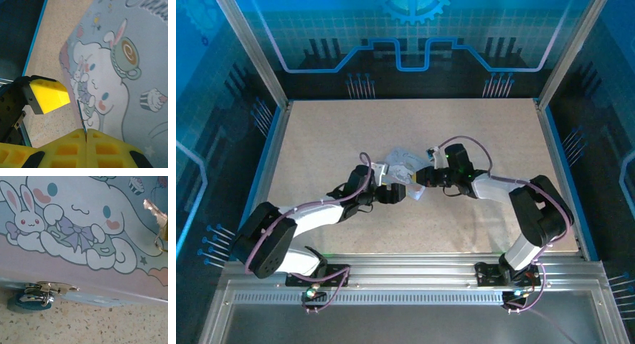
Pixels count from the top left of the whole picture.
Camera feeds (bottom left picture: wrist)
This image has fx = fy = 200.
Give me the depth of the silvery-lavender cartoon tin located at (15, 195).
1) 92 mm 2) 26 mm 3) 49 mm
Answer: 1
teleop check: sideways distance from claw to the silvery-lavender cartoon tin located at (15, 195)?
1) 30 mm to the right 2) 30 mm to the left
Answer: 2
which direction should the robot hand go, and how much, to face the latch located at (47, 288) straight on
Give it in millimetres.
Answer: 17 mm to the left, then 9 mm up
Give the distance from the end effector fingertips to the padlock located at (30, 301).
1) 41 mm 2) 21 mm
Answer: 1
